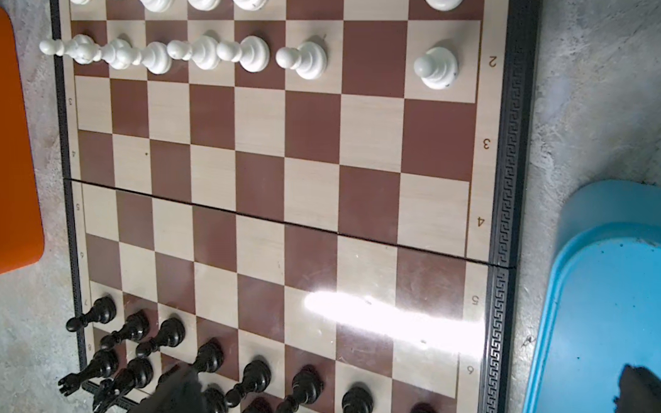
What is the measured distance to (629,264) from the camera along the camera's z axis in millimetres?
155

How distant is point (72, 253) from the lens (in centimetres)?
32.7

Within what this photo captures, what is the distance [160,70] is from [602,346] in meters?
0.250

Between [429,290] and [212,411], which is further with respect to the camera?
[212,411]

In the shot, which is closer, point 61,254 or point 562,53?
point 562,53

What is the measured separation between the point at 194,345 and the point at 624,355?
0.757ft

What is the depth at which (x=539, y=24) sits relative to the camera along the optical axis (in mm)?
154

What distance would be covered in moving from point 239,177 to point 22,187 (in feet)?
0.693

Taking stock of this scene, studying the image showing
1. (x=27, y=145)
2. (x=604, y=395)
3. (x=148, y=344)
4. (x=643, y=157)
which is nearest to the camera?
(x=643, y=157)

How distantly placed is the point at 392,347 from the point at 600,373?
0.091 m

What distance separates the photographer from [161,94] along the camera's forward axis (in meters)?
0.252

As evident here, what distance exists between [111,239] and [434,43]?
0.237 m

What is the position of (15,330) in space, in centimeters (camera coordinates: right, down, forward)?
(-25.4, 9.1, 42.4)

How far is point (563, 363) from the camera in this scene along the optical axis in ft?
0.585

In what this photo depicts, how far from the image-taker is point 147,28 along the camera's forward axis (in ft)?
0.813

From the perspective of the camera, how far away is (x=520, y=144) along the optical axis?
15.6cm

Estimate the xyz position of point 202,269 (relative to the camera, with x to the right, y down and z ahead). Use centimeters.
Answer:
(-6.9, 3.2, 26.5)

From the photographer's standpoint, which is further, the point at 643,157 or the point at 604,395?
the point at 604,395

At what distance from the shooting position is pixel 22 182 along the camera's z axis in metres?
0.356

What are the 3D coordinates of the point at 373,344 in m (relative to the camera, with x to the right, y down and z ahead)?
(0.023, 0.061, 0.213)

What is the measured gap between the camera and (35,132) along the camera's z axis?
352mm

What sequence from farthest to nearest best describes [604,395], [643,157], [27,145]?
[27,145]
[604,395]
[643,157]

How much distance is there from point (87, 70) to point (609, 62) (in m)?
0.288
